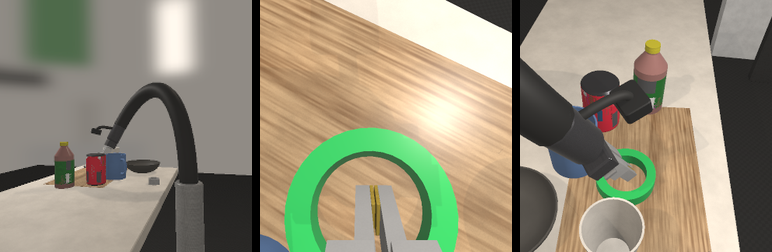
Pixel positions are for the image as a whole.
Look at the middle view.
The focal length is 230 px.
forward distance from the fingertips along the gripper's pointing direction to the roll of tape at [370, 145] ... 12 millimeters
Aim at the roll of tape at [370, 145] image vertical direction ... Up
